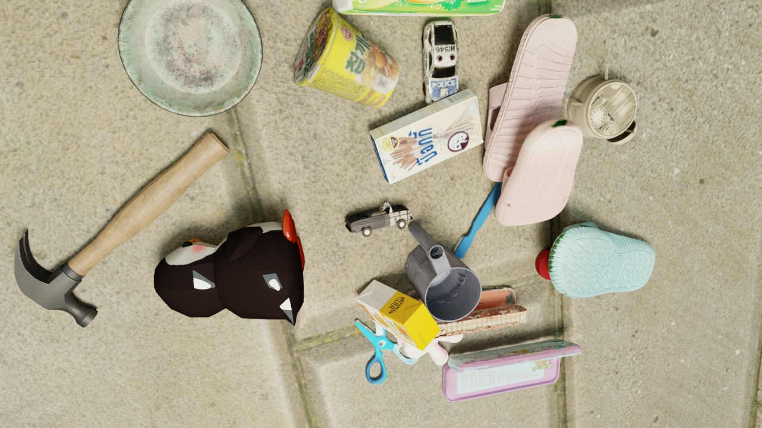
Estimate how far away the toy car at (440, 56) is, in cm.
72.4
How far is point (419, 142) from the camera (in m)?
0.73
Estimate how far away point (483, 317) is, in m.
0.81
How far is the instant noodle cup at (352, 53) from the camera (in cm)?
67.2
